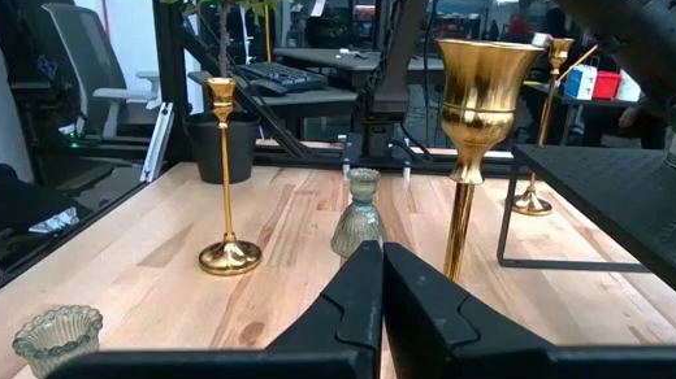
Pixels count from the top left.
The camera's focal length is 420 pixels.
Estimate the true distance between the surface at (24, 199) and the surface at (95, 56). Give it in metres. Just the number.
1.939

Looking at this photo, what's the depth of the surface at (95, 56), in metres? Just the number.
2.108

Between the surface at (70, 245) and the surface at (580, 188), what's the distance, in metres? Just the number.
0.526

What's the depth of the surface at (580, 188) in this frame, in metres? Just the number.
0.318

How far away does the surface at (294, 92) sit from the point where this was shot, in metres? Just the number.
1.192

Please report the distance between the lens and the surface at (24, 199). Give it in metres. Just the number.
0.498

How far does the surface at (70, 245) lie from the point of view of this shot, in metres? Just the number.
0.487

